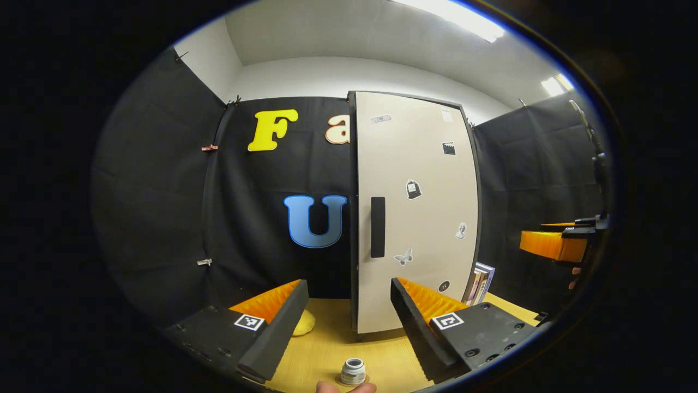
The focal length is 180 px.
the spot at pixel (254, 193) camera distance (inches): 32
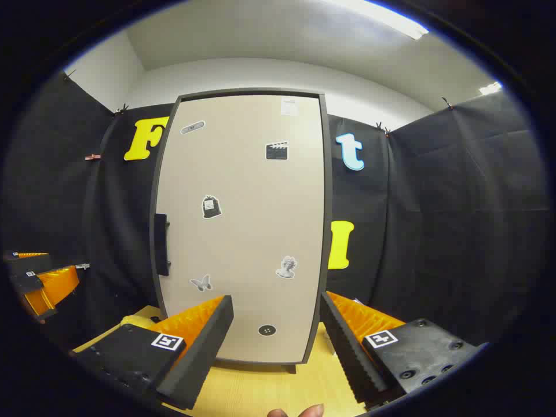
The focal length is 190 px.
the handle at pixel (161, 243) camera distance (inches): 12
